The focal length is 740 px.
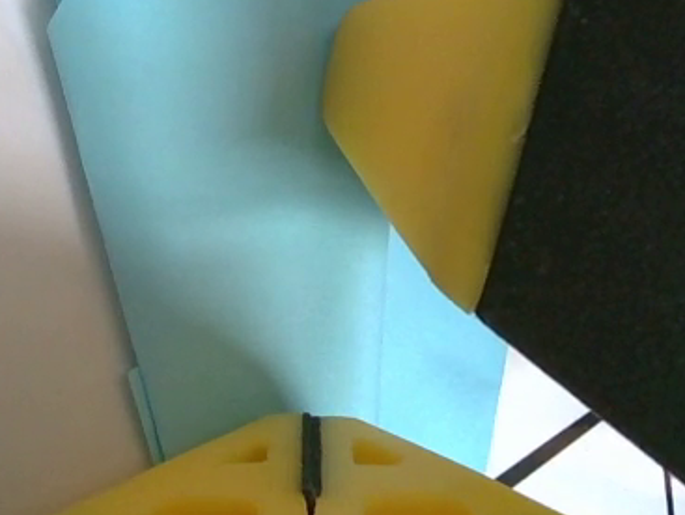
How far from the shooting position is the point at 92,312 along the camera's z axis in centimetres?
8.1

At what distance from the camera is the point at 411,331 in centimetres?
12.0

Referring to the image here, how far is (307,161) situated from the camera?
0.10m

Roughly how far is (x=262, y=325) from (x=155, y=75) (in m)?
0.03

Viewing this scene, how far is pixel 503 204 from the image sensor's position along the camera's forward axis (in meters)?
0.07

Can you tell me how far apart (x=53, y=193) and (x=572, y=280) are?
0.174ft

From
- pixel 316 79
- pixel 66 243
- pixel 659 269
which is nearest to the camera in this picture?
pixel 659 269

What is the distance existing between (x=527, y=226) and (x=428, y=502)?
2.9 cm

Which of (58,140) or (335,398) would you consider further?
(335,398)

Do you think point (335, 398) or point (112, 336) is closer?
point (112, 336)

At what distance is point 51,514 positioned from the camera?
0.259 feet

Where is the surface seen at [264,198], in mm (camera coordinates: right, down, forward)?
(-10, -8, 92)

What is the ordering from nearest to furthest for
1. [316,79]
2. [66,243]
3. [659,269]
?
[659,269] → [66,243] → [316,79]

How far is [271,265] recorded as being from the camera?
0.09 metres

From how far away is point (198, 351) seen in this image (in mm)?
89

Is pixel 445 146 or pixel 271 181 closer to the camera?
pixel 445 146

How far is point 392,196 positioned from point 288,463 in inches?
1.19

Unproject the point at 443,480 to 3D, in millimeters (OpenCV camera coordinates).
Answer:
(10, 22, 77)

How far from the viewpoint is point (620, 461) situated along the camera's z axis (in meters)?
0.18

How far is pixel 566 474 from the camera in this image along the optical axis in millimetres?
161

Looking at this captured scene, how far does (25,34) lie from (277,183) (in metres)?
0.04

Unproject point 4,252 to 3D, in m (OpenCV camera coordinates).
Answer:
(-0.035, 0.000, 0.074)
